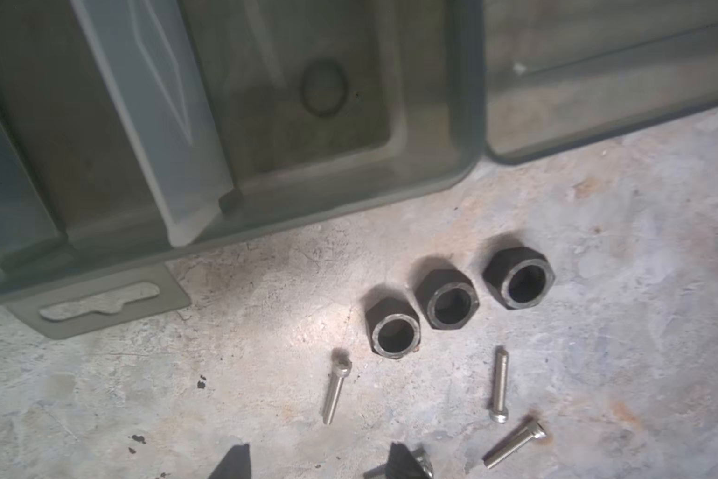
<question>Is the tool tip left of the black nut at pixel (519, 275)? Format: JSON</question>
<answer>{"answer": true}</answer>
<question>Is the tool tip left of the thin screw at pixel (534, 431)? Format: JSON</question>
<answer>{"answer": true}</answer>
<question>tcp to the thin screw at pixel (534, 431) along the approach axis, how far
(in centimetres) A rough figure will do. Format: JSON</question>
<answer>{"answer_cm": 5}</answer>
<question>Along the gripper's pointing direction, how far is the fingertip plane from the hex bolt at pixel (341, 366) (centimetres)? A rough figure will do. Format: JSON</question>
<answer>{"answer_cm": 5}</answer>
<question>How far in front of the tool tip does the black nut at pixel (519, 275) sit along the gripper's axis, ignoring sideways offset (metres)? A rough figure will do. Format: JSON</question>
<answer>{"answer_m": 0.05}</answer>
